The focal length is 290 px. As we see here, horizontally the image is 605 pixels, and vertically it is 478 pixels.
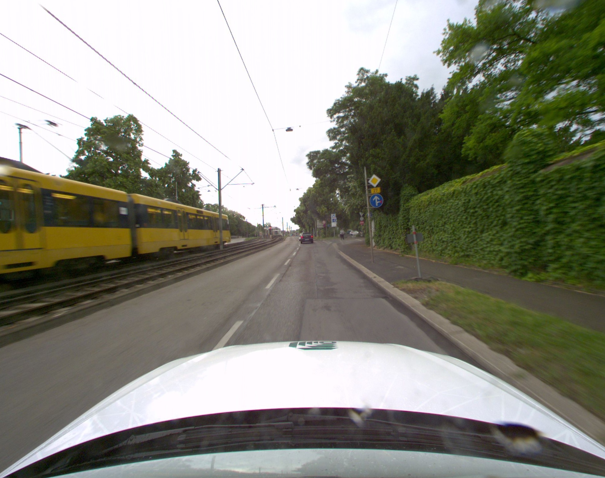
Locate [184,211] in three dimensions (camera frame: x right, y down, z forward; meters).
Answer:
(-8.08, -1.87, 20.01)

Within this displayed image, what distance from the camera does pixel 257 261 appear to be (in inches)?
629

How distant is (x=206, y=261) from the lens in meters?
17.6

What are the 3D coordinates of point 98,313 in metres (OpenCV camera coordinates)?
(-4.16, 1.49, 6.07)

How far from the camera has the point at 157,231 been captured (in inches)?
637

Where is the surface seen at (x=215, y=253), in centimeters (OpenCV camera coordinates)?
(-702, 112, 2385)

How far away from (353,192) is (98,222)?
20.8 metres

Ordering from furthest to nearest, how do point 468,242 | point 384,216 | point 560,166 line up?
point 384,216 → point 468,242 → point 560,166

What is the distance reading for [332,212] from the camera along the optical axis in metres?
52.9

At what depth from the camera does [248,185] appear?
26382 millimetres

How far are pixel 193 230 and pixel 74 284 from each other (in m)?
12.3

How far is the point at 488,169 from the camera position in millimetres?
8950

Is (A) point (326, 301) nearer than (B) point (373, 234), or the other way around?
(A) point (326, 301)

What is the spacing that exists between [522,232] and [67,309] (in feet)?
34.2

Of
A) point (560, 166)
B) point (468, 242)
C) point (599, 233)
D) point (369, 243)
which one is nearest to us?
point (599, 233)

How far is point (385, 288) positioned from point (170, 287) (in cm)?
622

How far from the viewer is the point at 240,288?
8.48 m

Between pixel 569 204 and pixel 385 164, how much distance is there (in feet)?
34.7

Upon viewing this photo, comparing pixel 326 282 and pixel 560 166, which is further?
pixel 326 282

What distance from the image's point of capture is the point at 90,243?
36.8ft

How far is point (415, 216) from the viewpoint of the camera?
14.0 m

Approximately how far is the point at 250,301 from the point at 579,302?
6.18 m

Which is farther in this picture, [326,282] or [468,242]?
[468,242]
